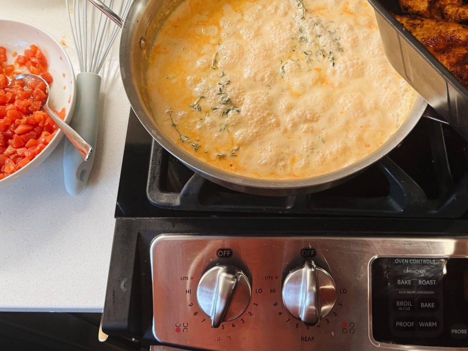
(1) what is distance of the bubbling cream sauce @ [275, 75] to the camera
Give it in centimeters. Leave out the unit.
Solution: 68.7
(2) the depth at the metal spoon @ [59, 120]? Give it in centimeters. Leave out the unit.
Solution: 63.4
